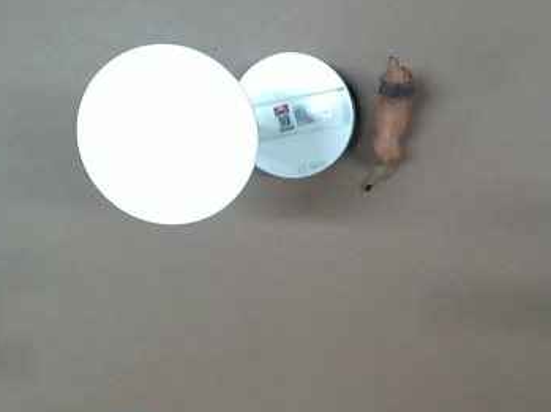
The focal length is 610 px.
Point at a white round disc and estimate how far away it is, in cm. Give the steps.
Location: (166, 123)
Edges: (168, 44), (168, 223)
Size in the image = 223 - 44 = 179 px
Actual size ≈ 11.6 cm
Distance from the camera = focal length · actual size / size in the image = 610 · 11.6 / 179 = 39.5 cm
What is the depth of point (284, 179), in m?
0.63
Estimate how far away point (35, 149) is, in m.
0.63
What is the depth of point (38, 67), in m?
0.62
